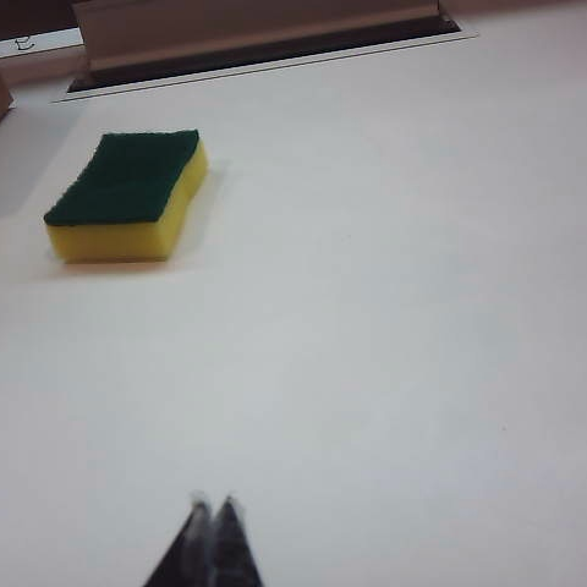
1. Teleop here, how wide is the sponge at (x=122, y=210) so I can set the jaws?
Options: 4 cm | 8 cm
8 cm
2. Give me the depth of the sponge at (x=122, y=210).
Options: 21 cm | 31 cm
31 cm
